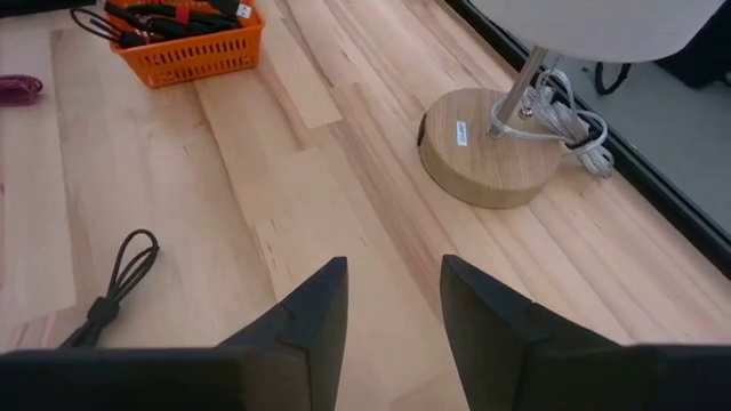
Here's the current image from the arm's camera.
1. Which way, left or right, is the correct direction to pan the camera to centre the white lamp at (491, 167)?
A: left B: right
B
2. If this photo were rotated a quarter turn anticlockwise, which part would the orange basket at (181, 61) end up in, bottom or top?
A: bottom B: top
A
